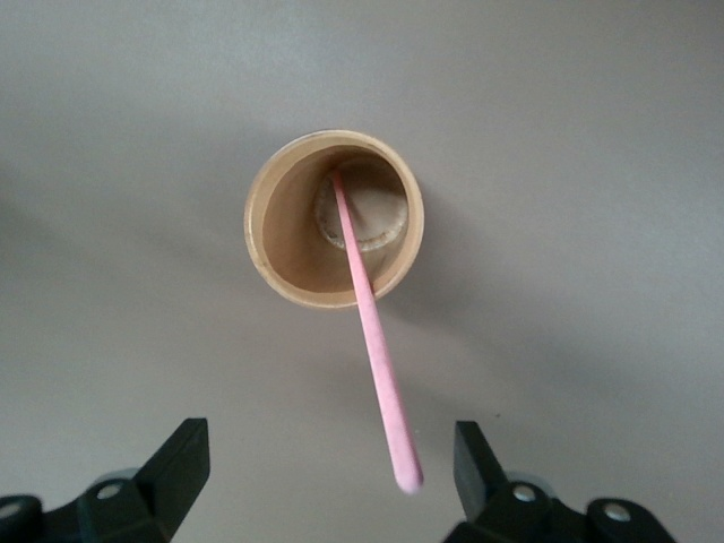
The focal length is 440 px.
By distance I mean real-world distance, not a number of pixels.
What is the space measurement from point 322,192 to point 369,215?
36mm

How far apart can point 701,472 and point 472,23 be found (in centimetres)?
37.5

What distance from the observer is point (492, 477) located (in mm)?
115

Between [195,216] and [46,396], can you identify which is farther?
[46,396]

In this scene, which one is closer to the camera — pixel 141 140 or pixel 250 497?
pixel 141 140

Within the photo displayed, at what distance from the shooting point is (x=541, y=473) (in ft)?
1.15

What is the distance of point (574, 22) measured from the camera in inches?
11.02

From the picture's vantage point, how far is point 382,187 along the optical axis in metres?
0.31

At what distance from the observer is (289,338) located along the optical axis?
34.7 centimetres

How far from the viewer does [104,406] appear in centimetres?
37.9

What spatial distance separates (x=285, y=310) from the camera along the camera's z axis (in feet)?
1.12

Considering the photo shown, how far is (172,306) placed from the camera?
352mm

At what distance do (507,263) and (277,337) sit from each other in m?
0.18

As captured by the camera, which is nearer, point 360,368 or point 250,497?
point 360,368

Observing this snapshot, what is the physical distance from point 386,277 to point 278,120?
16.7cm

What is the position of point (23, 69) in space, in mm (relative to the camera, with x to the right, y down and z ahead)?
(-254, -151, 322)

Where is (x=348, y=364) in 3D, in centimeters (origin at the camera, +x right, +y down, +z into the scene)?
(-1.3, 7.2, 34.7)

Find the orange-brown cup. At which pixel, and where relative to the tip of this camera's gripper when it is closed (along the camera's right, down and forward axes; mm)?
(272, 267), offset (-33, -62, 42)
